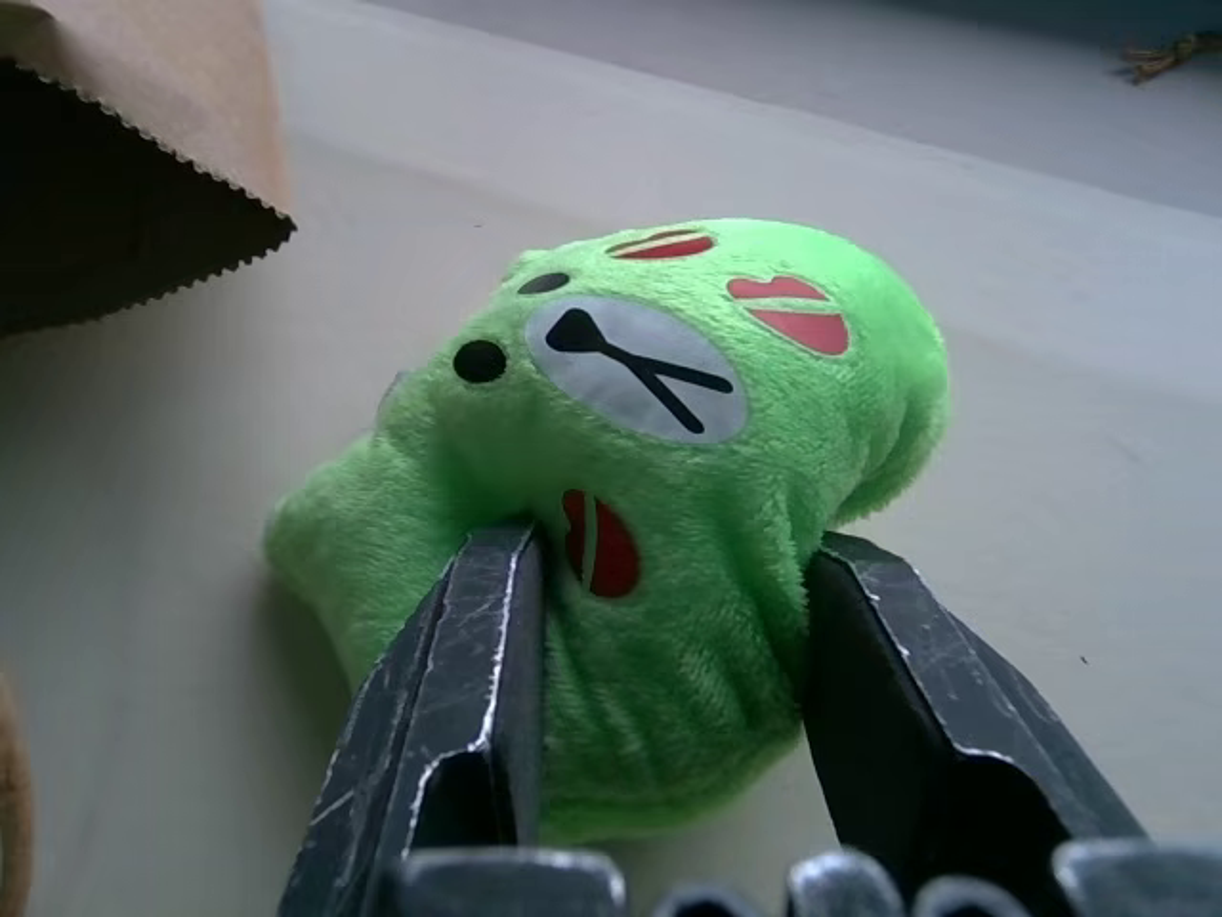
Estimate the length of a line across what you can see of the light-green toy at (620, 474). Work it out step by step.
Physical size ≈ 5.8 cm
Edge pixels: (468, 327), (805, 653)
Size in the image = √((805 − 468)² + (653 − 327)²) = 469 px
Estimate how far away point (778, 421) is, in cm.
8.3
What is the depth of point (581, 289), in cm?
9.6
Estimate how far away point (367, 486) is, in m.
0.101
